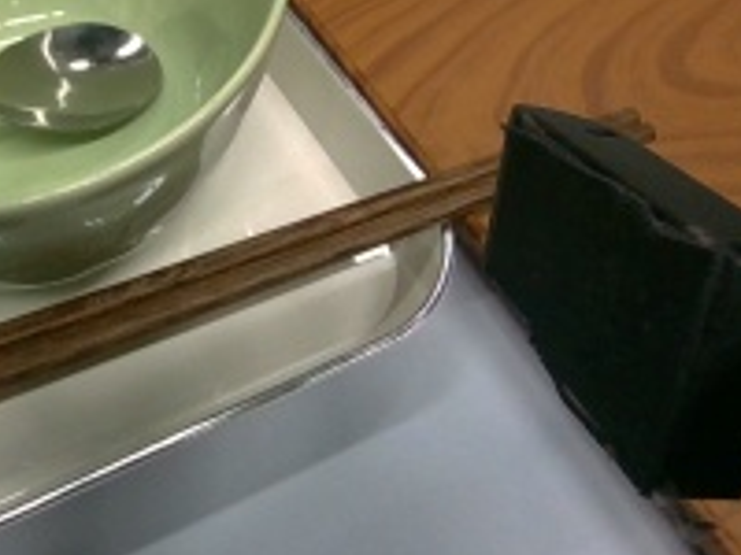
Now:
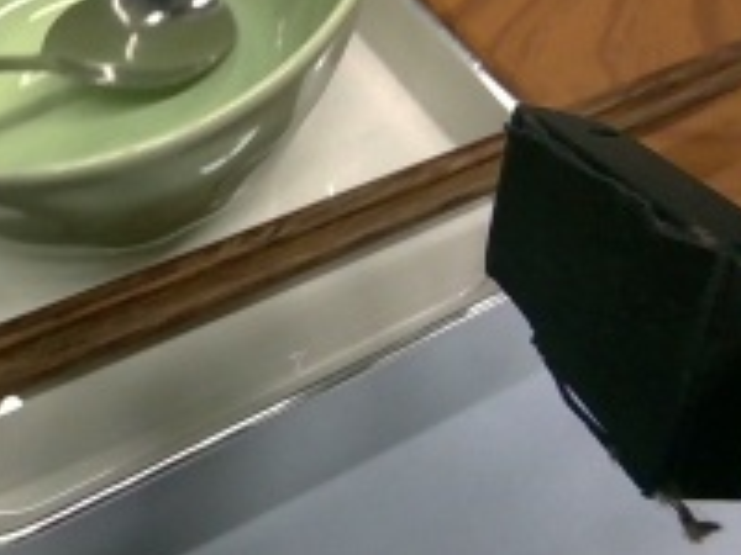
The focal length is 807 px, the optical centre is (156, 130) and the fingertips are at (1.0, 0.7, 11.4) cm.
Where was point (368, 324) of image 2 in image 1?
[266, 362]
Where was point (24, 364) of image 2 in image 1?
out of view
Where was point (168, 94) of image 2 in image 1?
[94, 137]
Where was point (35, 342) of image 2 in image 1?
out of view
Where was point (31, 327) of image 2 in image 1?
out of view
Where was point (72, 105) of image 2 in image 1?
out of view
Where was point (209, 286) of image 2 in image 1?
[114, 323]
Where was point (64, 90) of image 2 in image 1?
out of view
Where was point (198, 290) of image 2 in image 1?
[104, 327]
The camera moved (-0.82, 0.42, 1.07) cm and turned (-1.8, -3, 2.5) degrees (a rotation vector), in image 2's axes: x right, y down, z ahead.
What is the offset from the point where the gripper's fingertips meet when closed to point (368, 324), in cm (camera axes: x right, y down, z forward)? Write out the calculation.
In image 1: (266, 362)
Lens distortion: small
Without the rotation = (266, 362) rotated by (1.8, 3, -2.5) degrees = (318, 331)
Parallax in x = 318 - 368 = -50 px
Pixels from centre = 318 - 156 = 162 px
Depth = (focal length * move right - pixels from centre * move ahead) / parallax = (807 * (-0.82) - 162 * 1.07) / (-50) = (-661.74 - 173.34) / (-50) = -835.08 / (-50) = 16.7 cm
Right of the camera = (x - centre x) * depth / focal length = (368 - 156) * 16.7 / 807 = 4.4 cm
Down from the camera = (y - centre y) * depth / focal length = (324 - 130) * 16.7 / 807 = 4.0 cm
From the fingertips = (right, down, depth) - fingertips = (4.4, 4.0, 16.7) - (1.0, 0.7, 11.4) = (3.4, 3.3, 5.3) cm
Between the fingers? no
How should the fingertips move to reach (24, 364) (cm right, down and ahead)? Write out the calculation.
In image 1: out of view, so can't triangulate
Depth by eye ≈ 14.4 cm
Right of the camera = (x - centre x) * depth / focal length = (24 - 156) * 14.4 / 807 = -2.4 cm
Down from the camera = (y - centre y) * depth / focal length = (364 - 130) * 14.4 / 807 = 4.2 cm
From the fingertips = (right, down, depth) - fingertips = (-2.4, 4.2, 14.4) - (1.0, 0.7, 11.4) = (-3.4, 3.5, 3.0) cm
Between the fingers? no
